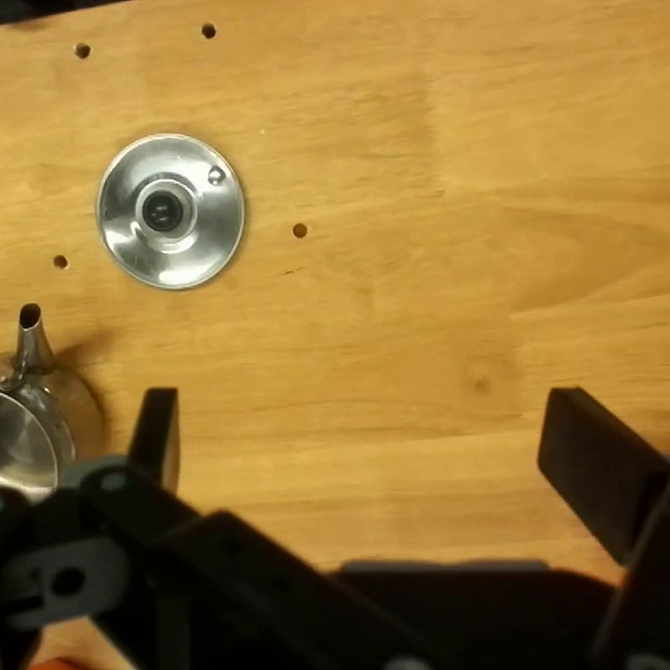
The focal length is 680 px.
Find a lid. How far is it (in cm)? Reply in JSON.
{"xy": [169, 196], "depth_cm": 40.7}
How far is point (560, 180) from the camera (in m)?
0.395
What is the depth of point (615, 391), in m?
0.413
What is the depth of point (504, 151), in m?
0.396
